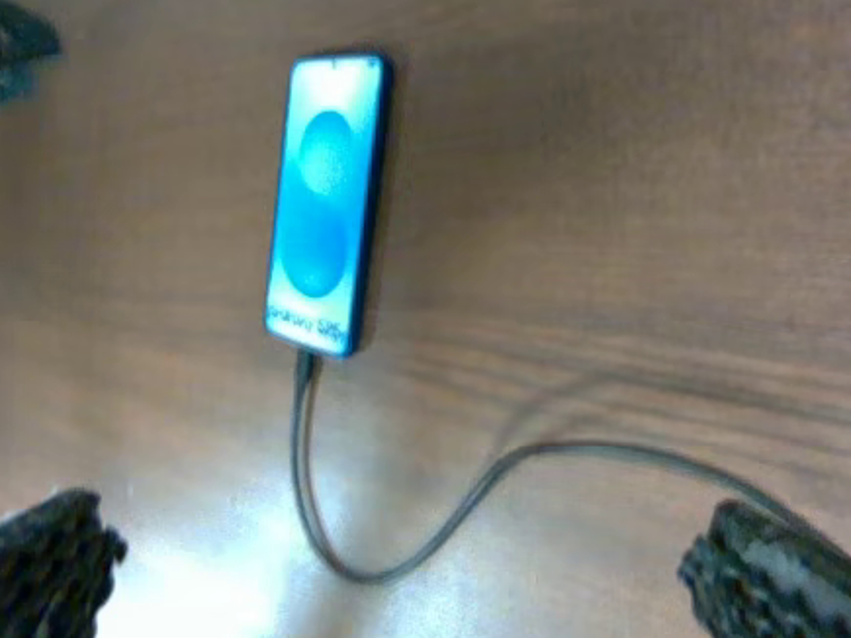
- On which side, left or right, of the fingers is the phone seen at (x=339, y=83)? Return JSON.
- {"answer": "left"}
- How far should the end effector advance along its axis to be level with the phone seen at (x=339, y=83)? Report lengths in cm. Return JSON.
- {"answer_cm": 28.4}
